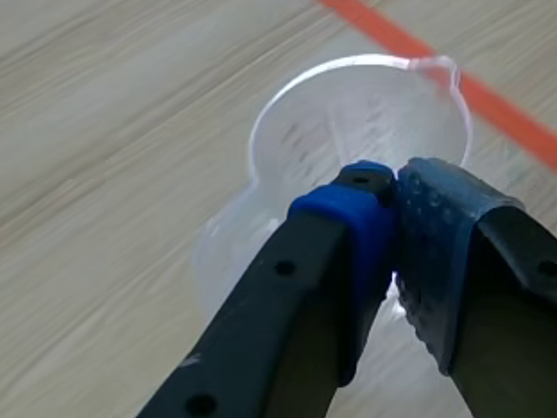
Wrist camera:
[request] Now determine: pixel (58, 415) or pixel (282, 63), which is farther from the camera? Answer in JSON.
[reply] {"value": "pixel (282, 63)"}
[request] does the camera sit more than 600 mm from the empty cup at (362, 121)
Answer in JSON.
[reply] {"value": false}
[request] distance pixel (135, 341) and the empty cup at (362, 121)
Answer in millimetres. Answer in JSON.
[reply] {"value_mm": 154}
